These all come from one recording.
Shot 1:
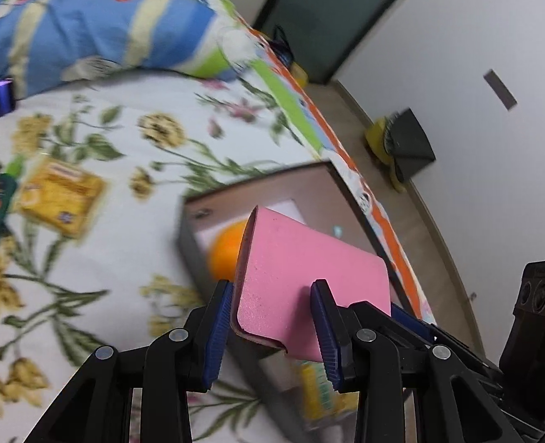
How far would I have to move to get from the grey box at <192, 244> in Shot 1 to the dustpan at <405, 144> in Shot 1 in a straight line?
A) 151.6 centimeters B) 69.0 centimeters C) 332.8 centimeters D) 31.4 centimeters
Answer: A
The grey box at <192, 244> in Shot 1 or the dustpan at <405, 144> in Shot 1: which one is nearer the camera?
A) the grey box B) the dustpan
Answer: A
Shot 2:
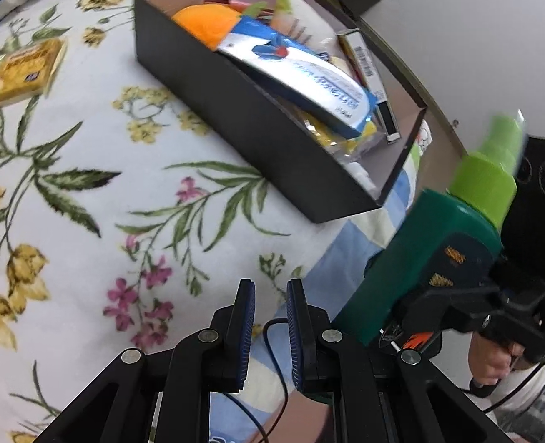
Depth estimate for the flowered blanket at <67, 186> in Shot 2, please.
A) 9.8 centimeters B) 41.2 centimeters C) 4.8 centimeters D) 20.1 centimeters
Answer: D
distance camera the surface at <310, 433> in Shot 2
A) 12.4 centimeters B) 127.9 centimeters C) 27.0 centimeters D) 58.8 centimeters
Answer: C
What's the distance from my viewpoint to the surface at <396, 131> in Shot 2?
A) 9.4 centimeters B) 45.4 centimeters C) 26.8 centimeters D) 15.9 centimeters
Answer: C
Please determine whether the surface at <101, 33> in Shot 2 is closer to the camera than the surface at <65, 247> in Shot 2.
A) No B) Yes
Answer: A
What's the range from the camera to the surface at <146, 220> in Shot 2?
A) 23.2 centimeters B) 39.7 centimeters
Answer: A
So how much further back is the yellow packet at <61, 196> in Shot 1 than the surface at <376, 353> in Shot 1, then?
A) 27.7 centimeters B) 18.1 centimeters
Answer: B
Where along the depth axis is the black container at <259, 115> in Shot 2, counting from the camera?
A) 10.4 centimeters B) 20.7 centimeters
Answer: B
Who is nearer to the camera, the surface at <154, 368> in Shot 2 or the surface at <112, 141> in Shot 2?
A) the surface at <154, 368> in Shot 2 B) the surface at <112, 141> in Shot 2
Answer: A
